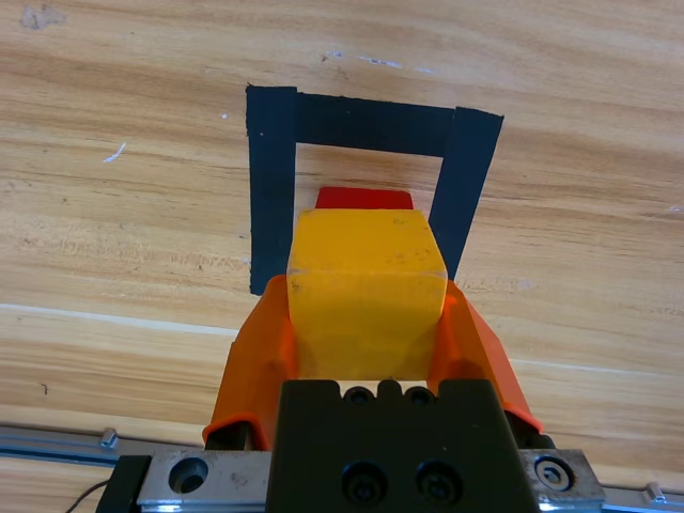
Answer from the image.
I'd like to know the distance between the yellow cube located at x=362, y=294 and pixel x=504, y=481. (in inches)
Between the yellow cube located at x=362, y=294 and pixel x=504, y=481, the distance is 2.4 inches.

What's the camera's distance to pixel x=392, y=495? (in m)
Looking through the camera, pixel x=392, y=495 is about 0.062 metres away.

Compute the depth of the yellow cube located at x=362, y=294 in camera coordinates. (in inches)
The depth of the yellow cube located at x=362, y=294 is 4.5 inches.

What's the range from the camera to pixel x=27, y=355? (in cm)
From the lens, pixel x=27, y=355 is about 25.5 centimetres away.

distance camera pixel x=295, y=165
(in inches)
Pixel x=295, y=165 sits 7.1 inches from the camera.

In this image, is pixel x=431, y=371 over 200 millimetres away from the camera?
no

